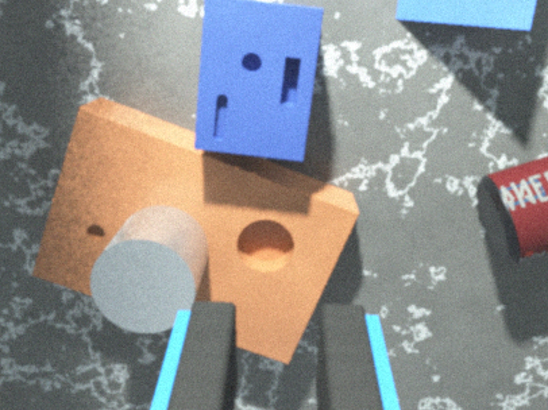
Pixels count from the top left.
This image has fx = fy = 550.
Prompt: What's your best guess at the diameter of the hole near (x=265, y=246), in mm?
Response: 33mm

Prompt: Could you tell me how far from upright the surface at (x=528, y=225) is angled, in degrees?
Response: 81 deg

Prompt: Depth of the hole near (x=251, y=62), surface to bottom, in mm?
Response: 7mm

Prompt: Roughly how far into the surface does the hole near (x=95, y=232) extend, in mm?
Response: 6mm

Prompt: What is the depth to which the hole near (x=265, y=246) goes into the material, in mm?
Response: 15mm

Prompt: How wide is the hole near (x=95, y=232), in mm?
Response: 10mm

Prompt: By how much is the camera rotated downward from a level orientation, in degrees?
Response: 70 deg

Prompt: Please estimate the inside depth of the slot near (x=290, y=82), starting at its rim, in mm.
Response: 11mm

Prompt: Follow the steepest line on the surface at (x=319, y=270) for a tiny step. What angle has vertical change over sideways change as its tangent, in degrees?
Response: 0 deg

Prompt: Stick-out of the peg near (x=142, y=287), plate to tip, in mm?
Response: 48mm

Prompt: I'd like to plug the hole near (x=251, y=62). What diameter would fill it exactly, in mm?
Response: 10mm

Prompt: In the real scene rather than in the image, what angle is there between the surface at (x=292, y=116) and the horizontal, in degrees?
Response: 0 deg

